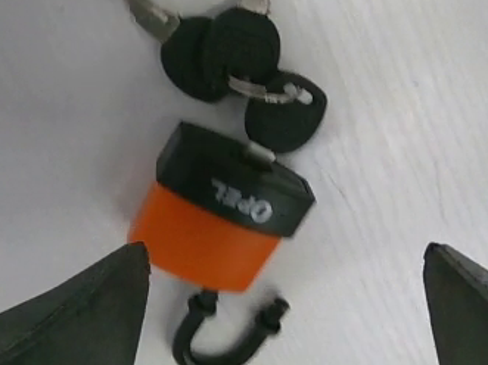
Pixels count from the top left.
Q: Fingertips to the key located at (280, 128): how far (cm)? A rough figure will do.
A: 4
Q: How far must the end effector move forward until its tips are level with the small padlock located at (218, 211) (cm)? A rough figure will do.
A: 2
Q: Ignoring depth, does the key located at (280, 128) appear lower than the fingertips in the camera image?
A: no
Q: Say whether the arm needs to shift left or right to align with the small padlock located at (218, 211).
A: left
